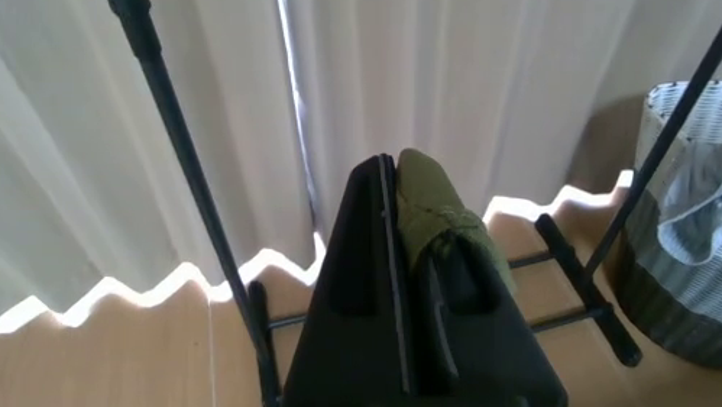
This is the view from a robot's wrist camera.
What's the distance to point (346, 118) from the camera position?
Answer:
About 84.9 cm.
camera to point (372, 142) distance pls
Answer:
Around 91.0 cm.
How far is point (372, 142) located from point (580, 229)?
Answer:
They're about 63.8 cm apart.
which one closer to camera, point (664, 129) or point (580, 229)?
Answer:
Point (664, 129) sits closer.
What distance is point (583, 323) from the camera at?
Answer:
Approximately 104.8 cm.
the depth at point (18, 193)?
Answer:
It's 80.4 cm away.
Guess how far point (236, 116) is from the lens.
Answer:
Close to 78.8 cm.
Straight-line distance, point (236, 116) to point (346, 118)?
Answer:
~19.3 cm
